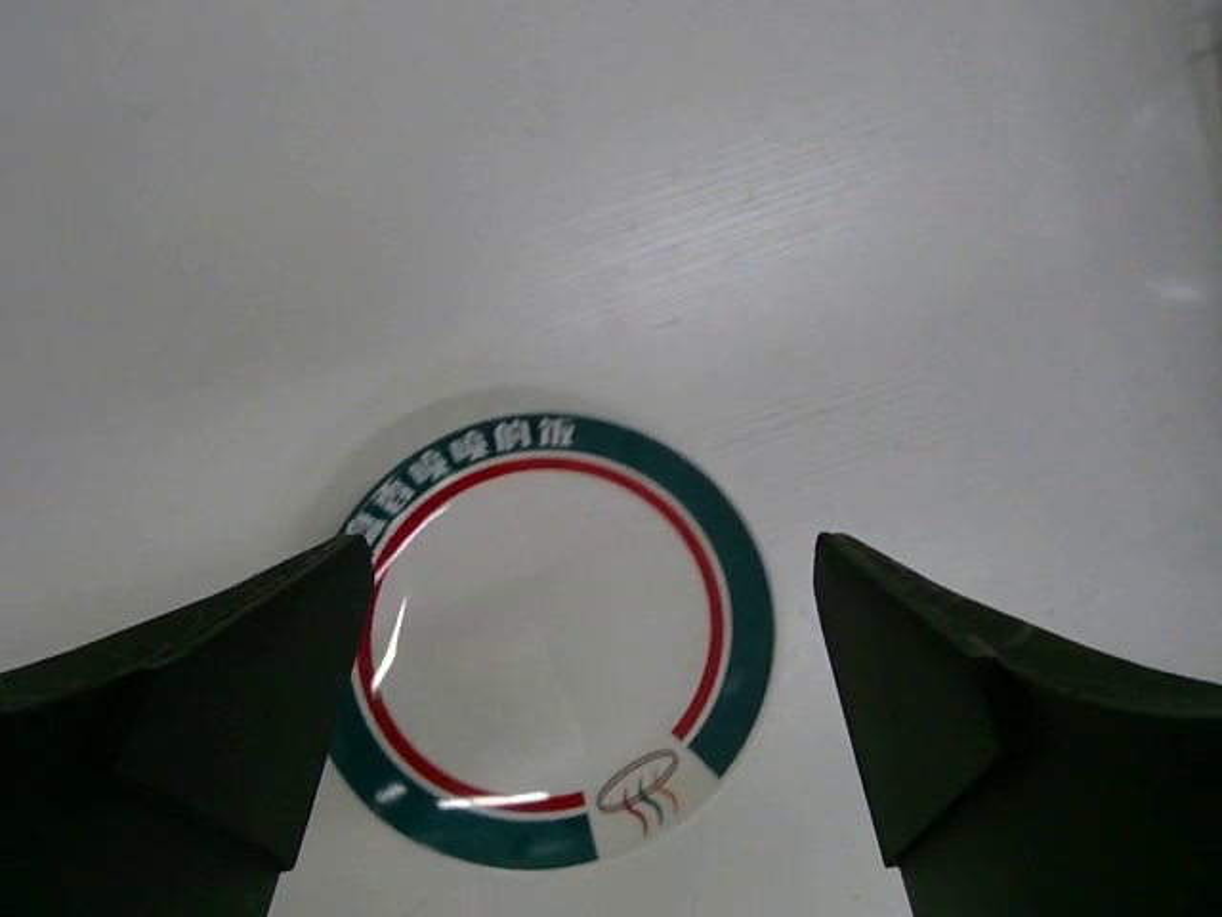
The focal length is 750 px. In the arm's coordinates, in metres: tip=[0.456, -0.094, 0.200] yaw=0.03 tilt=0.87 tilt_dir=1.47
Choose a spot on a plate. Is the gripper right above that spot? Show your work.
Plate: at (562, 673)
Going straight down, the gripper lands at: (542, 497)
Gap right in the picture ≈ 0.008 m
Gap up in the picture ≈ -0.078 m
Picture right, in the arm's axes = (cos(yaw), sin(yaw)) = (cos(0.03), sin(0.03)) = (1.000, 0.030)
Picture up, in the arm's axes = (-sin(yaw), cos(yaw)) = (-0.030, 1.000)
Move = gap right · picture right + gap up · picture up = 0.008 · (1.000, 0.030) + (-0.078) · (-0.030, 1.000) = (0.010, -0.078) m
New position = tip + move = (0.456, -0.094) + (0.010, -0.078) = (0.466, -0.172) m
Length of the move = √(0.010² + (-0.078)²) = 0.079 m
Lined up (within 0.02 m)? 0.079 ≥ 0.02, so no
